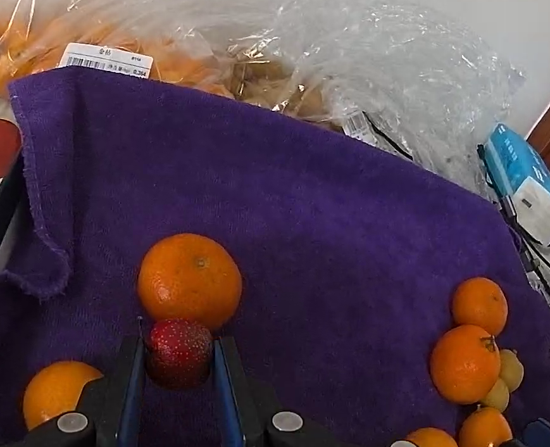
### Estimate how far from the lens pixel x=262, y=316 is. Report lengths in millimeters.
~169 mm

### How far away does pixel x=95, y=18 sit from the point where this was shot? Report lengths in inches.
~8.1 in

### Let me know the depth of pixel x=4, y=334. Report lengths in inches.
~4.0 in

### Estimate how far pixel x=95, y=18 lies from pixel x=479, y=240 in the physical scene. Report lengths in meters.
~0.316 m

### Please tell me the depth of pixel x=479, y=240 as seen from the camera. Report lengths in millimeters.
~281 mm

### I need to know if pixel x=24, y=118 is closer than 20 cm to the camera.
yes

